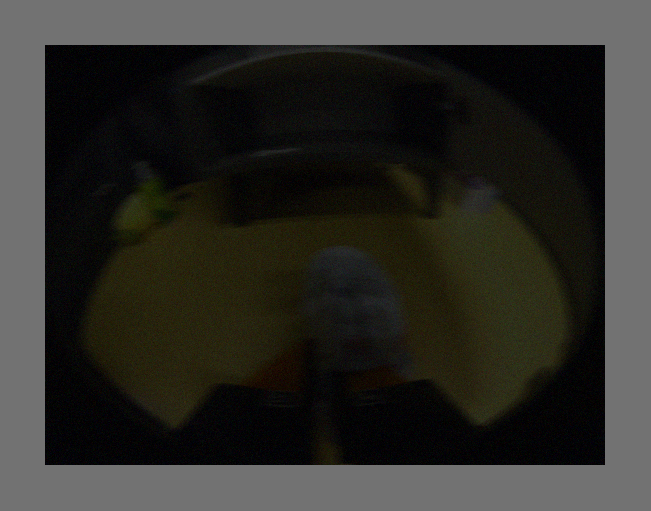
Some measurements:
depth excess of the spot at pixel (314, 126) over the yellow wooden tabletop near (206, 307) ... 18.1 cm.
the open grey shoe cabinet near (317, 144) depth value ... 23.3 cm.
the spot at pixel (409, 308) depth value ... 18.0 cm.
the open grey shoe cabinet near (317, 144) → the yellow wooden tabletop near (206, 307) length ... 29.2 cm.
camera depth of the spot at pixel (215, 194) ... 39.8 cm.
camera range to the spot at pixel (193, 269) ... 23.6 cm.
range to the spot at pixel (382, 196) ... 32.6 cm.
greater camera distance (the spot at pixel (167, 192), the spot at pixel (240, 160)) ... The spot at pixel (167, 192).
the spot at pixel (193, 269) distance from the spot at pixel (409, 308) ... 29.3 cm.
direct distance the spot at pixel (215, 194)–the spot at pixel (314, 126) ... 31.3 cm.
